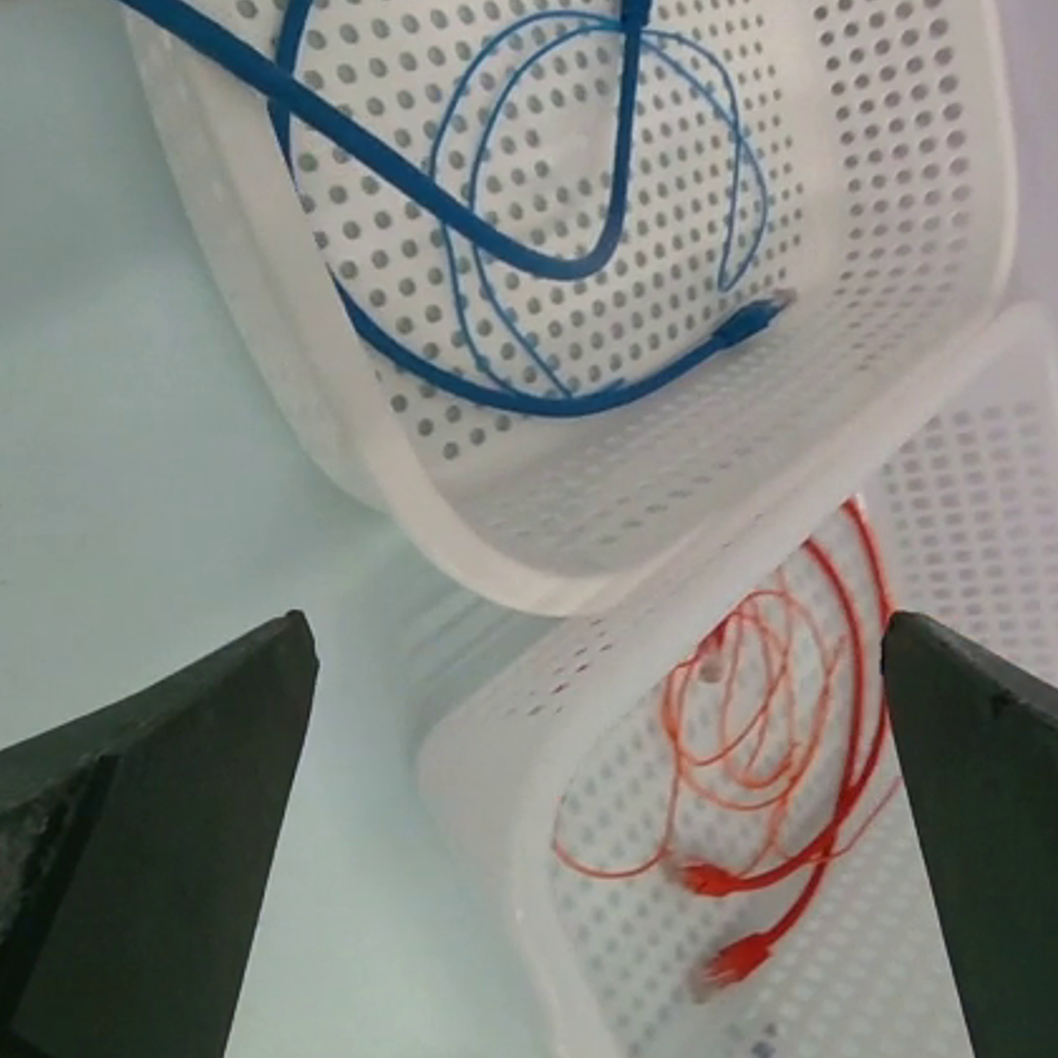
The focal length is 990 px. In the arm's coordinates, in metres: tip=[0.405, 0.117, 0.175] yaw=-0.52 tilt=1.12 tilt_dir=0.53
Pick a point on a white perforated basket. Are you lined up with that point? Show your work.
White perforated basket: pixel (845, 21)
Going straight down, the gripper lands at: (168, 597)
Error right in the picture: about 0.266 m
Error up in the picture: about 0.236 m
Picture right, in the arm's axes = (cos(yaw), sin(yaw)) = (cos(-0.52), sin(-0.52)) = (0.868, -0.497)
Picture up, in the arm's axes = (-sin(yaw), cos(yaw)) = (0.497, 0.868)
Move = error right * picture right + error up * picture up = 0.266 * (0.868, -0.497) + 0.236 * (0.497, 0.868) = (0.348, 0.073) m
Target = tip + move = (0.405, 0.117) + (0.348, 0.073) = (0.753, 0.190) m
Length of the move = sqrt(0.348^2 + 0.073^2) = 0.356 m
Lined up (within 0.02 m)? 0.356 >= 0.02, so no
